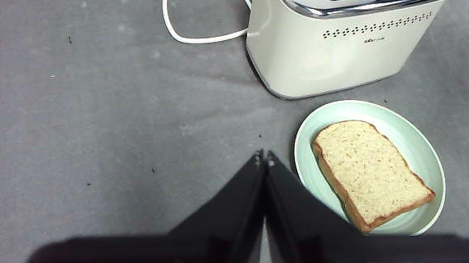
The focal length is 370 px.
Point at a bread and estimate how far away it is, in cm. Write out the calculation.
Pixel: (362, 165)
Edge pixels: (341, 121), (398, 215)
Span in the image = sqrt((398 - 341)**2 + (215 - 121)**2) = 110 px
Actual span ~ 14.0 cm
Distance = focal length * actual span / span in the image = 370 * 14.0 / 110 = 47.1 cm
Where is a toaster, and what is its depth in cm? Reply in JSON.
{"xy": [328, 32], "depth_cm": 44.2}
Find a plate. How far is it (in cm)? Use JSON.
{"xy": [411, 144], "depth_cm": 51.4}
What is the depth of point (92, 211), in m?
0.42
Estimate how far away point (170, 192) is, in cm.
44.8
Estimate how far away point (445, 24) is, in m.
0.73
